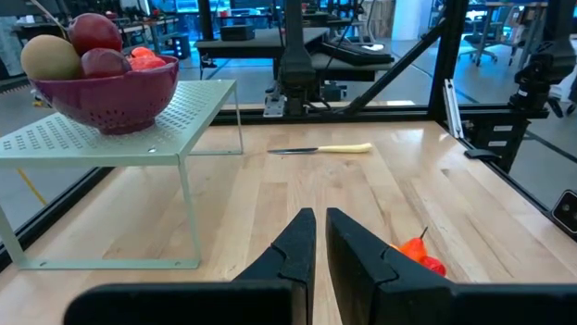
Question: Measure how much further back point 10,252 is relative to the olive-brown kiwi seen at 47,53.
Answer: 69 millimeters

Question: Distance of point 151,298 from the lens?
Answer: 35 millimeters

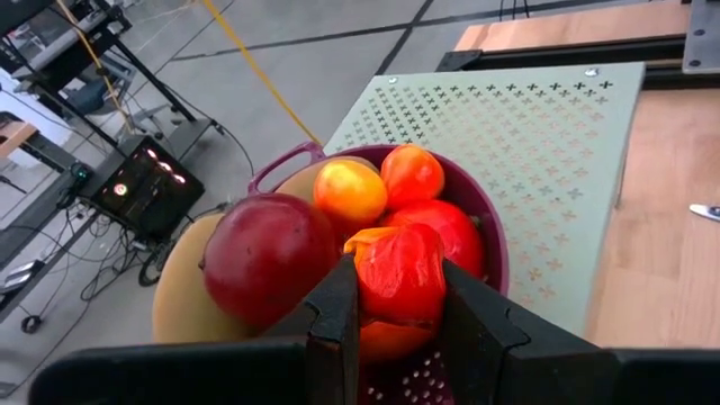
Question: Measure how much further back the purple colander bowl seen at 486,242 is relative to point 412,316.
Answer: 62 millimeters

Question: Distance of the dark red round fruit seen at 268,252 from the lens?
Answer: 113 millimeters

